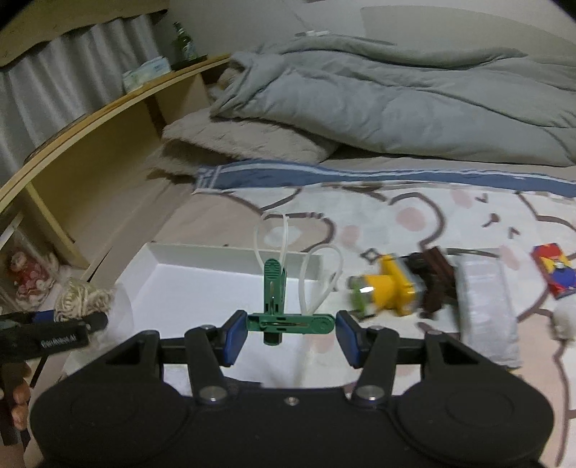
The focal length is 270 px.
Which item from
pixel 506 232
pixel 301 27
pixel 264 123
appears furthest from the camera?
pixel 301 27

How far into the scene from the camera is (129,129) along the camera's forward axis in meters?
0.787

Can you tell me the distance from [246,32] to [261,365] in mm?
1231

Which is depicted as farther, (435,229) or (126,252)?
(126,252)

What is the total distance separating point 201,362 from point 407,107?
26.34 inches

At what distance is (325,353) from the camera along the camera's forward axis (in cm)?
29.6

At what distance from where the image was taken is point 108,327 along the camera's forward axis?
0.741 ft

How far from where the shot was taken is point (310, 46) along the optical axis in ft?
2.171

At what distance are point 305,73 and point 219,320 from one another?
2.029 ft

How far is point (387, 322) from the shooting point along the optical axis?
30.1 centimetres

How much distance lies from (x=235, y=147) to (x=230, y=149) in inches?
0.49

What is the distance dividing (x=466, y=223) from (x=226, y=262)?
1.250 feet

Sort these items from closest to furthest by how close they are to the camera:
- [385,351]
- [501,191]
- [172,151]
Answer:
[385,351], [501,191], [172,151]

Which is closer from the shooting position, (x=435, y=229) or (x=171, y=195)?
(x=435, y=229)

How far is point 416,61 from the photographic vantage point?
61.9 cm

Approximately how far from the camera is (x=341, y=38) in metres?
0.644

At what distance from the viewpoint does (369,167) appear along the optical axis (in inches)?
23.04

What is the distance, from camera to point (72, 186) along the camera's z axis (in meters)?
0.608

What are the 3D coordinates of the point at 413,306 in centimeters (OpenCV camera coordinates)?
(14.0, 6.5, 29.0)

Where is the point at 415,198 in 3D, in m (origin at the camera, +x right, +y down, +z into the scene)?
(0.201, -0.087, 0.409)

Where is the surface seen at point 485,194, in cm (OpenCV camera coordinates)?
(32.7, -9.6, 36.9)

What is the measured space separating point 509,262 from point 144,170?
1.080 m

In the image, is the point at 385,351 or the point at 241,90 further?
the point at 241,90
